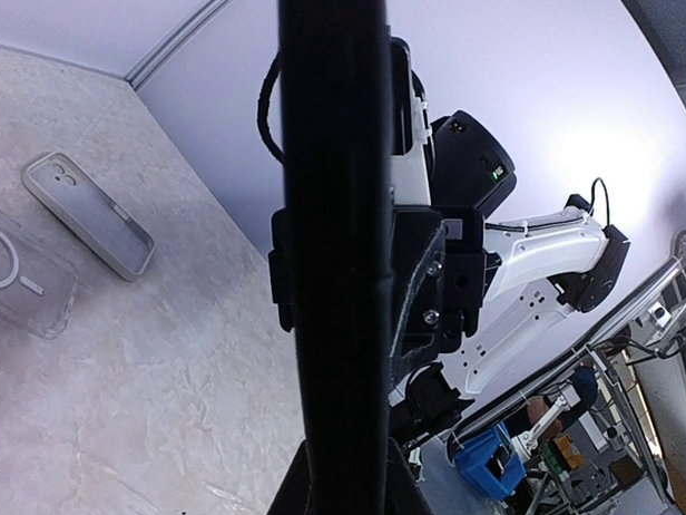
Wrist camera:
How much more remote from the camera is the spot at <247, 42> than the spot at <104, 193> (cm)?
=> 30.2
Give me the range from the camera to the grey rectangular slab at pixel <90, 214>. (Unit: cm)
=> 32.3
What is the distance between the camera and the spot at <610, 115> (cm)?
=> 63.0
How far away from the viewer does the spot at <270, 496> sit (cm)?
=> 29.6
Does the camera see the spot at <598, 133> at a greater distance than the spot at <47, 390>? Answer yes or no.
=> yes
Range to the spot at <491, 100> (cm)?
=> 64.8
